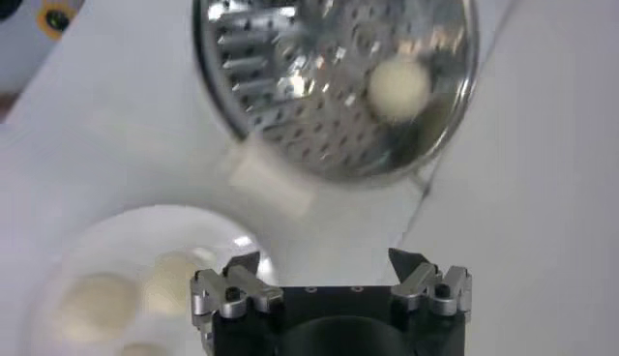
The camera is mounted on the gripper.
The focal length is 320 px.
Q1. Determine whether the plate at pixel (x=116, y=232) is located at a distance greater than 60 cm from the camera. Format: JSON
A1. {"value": false}

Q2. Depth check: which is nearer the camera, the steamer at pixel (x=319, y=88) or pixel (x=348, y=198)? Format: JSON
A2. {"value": "steamer at pixel (x=319, y=88)"}

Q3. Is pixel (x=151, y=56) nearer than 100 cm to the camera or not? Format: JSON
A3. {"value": true}

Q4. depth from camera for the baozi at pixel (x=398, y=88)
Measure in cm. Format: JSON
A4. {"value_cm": 35.3}

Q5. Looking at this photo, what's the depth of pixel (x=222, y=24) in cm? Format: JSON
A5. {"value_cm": 30.5}

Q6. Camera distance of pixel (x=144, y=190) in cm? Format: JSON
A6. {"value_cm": 41.8}

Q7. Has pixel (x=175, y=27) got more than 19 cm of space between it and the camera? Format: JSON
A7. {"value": true}

